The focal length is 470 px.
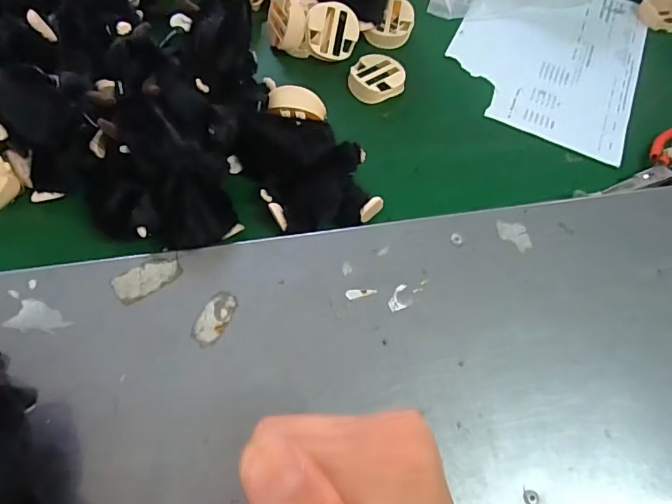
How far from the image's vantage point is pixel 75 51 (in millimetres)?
392

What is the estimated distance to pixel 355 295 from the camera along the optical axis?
35.8 cm

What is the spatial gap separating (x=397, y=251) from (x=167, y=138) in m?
0.196

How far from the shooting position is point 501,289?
1.206ft

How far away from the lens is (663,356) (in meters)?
0.349

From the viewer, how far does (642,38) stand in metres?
0.565

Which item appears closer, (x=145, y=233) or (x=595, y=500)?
(x=595, y=500)

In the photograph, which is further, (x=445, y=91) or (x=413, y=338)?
(x=445, y=91)

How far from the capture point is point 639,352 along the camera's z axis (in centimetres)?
34.8

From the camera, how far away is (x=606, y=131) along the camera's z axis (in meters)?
0.491

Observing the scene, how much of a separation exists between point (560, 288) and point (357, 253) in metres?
0.162

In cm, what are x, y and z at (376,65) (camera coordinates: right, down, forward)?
(4.2, -19.5, 48.8)

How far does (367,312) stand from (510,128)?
0.878 feet

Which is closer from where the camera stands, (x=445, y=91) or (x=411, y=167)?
(x=411, y=167)

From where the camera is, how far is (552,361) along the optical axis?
34.0 cm

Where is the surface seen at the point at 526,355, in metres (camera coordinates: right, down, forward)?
(0.139, 0.076, 0.342)

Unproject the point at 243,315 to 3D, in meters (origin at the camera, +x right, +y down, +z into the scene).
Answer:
(-0.068, 0.047, 0.344)

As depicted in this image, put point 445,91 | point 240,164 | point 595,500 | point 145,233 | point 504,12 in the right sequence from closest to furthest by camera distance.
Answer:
point 595,500 → point 145,233 → point 240,164 → point 445,91 → point 504,12

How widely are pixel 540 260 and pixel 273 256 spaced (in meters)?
0.216

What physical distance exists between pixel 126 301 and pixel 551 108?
459 millimetres

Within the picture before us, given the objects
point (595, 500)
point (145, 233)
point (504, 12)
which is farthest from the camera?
point (504, 12)

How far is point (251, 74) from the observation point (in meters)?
0.445

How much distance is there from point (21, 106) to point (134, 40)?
0.330 ft
